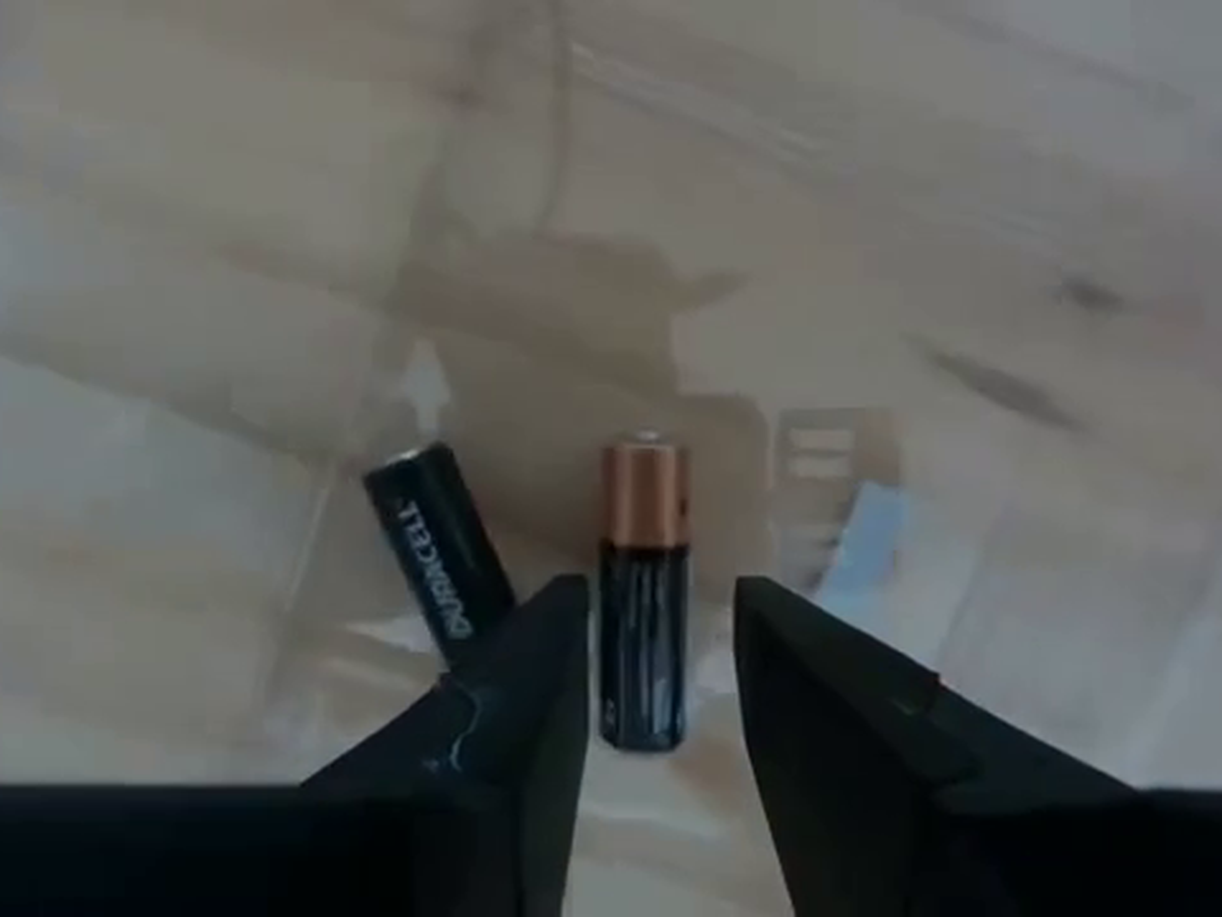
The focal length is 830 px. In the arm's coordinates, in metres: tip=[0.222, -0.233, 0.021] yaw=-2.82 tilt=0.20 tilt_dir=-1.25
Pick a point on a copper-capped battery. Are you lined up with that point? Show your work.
Copper-capped battery: pixel (642, 459)
Going straight down, the gripper lands at: (651, 575)
Gap right in the picture ≈ -0.002 m
Gap up in the picture ≈ 0.016 m
Picture right, in the arm's axes = (cos(yaw), sin(yaw)) = (cos(-2.82), sin(-2.82)) = (-0.949, -0.316)
Picture up, in the arm's axes = (-sin(yaw), cos(yaw)) = (0.316, -0.949)
Move = gap right × picture right + gap up × picture up = -0.002 × (-0.949, -0.316) + 0.016 × (0.316, -0.949) = (0.007, -0.015) m
Goal = tip + move = (0.222, -0.233) + (0.007, -0.015) = (0.229, -0.248) m
Length of the move = √(0.007² + (-0.015)²) = 0.017 m
Lined up (within 0.02 m)? 0.017 < 0.02, so yes
